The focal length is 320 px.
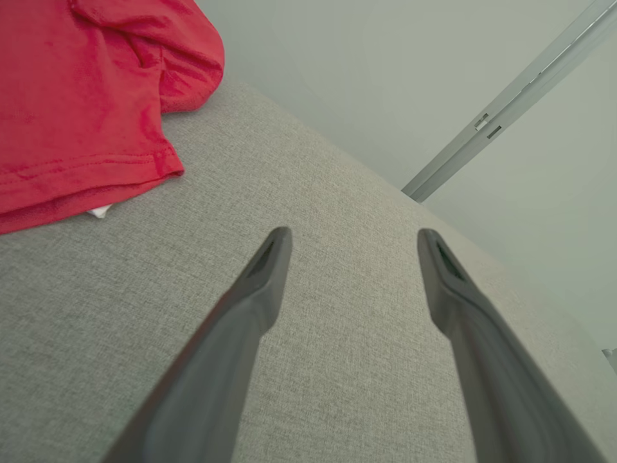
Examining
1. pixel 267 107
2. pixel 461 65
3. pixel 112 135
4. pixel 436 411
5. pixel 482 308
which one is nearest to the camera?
pixel 482 308

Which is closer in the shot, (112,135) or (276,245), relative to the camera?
(276,245)

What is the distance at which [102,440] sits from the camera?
0.134m

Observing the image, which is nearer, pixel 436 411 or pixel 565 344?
pixel 436 411

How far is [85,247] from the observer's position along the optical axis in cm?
17.1

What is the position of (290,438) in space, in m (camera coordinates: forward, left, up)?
(0.167, 0.009, -0.109)

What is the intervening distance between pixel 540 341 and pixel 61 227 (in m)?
0.509

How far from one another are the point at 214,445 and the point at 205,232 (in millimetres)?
166

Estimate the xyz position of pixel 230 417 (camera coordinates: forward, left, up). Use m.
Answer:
(0.066, 0.016, -0.038)

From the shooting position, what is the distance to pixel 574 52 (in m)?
0.524

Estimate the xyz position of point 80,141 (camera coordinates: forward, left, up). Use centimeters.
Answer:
(17.5, 12.2, 4.8)

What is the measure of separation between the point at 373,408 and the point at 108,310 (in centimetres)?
16.3

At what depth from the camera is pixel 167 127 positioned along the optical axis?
0.835ft

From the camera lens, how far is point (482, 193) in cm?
75.2

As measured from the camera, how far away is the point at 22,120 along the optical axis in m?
0.159

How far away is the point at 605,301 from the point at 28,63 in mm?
1354

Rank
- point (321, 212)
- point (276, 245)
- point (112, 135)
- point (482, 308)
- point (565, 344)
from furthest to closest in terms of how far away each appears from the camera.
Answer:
point (565, 344), point (321, 212), point (112, 135), point (276, 245), point (482, 308)

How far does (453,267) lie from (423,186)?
74.4 centimetres

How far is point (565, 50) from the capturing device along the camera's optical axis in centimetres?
52.5

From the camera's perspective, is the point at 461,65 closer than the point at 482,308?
No

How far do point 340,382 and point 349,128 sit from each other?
61.5 centimetres

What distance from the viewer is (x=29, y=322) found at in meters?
0.143

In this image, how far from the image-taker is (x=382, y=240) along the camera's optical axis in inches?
12.52
